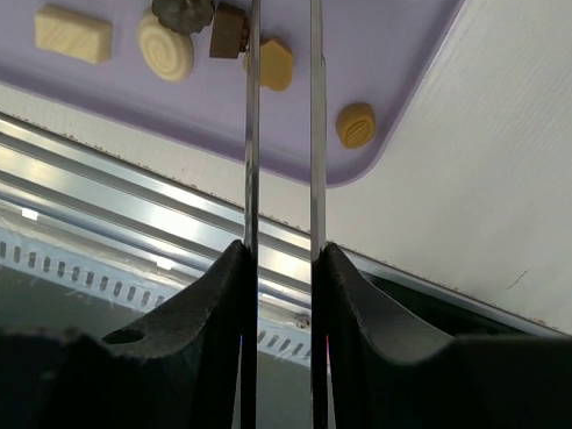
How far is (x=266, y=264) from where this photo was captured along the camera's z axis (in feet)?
1.103

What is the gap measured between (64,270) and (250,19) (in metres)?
0.240

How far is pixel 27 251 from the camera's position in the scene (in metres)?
0.340

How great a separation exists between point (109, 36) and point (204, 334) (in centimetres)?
21.3

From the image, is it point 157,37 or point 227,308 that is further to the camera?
point 157,37

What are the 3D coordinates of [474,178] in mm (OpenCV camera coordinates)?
(119, -23, 283)

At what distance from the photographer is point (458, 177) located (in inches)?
11.15

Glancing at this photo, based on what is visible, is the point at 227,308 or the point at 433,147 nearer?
the point at 227,308

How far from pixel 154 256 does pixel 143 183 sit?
0.063 meters

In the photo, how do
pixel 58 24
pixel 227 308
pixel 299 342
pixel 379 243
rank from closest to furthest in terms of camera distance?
pixel 227 308 → pixel 58 24 → pixel 379 243 → pixel 299 342

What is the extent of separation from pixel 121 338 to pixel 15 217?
29.6 cm

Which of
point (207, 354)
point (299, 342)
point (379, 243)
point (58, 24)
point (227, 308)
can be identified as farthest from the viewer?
point (299, 342)

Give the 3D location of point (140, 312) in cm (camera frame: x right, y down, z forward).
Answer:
(-11.8, 7.9, 37.2)

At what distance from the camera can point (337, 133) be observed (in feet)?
0.862

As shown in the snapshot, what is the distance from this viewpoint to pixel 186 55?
0.776ft

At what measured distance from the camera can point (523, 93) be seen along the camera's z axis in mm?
249

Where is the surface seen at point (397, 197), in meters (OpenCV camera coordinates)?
(0.072, -0.011, 0.294)

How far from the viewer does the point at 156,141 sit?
0.927 ft

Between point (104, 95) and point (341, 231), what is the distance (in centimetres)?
17.3

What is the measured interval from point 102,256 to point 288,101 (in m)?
0.185

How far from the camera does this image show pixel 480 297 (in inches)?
13.50

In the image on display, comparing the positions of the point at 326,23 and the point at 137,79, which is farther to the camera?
the point at 137,79

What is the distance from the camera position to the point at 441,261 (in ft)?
1.064
